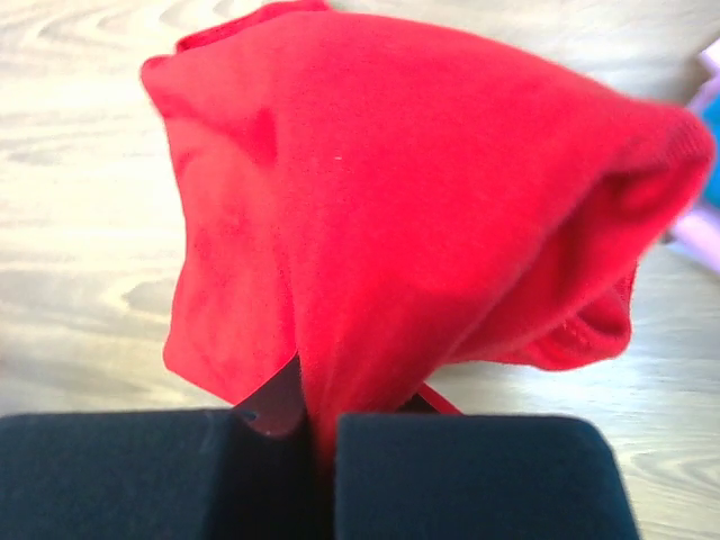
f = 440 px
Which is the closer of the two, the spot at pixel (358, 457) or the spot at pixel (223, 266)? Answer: Looks like the spot at pixel (358, 457).
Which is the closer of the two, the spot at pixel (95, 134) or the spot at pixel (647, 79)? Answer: Looks like the spot at pixel (647, 79).
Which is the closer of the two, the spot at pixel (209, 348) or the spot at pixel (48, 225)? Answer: Looks like the spot at pixel (209, 348).
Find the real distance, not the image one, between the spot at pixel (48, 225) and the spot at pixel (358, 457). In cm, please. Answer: About 36 cm apart.
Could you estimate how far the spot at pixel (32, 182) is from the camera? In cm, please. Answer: The depth is 31 cm.
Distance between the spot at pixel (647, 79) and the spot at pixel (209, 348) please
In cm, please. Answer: Estimated: 26 cm.
